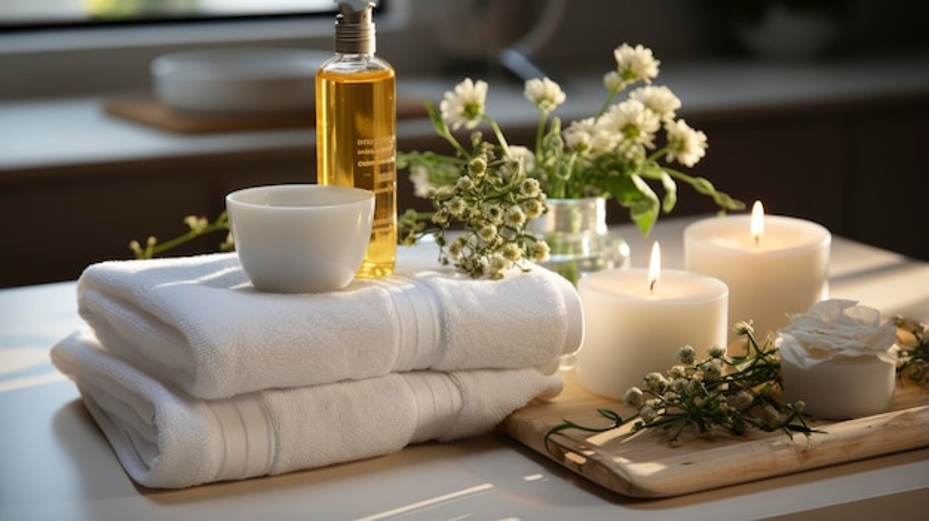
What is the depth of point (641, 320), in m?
0.988
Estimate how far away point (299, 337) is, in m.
0.937
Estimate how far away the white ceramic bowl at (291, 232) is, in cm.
93.8
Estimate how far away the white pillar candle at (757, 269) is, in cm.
108.5
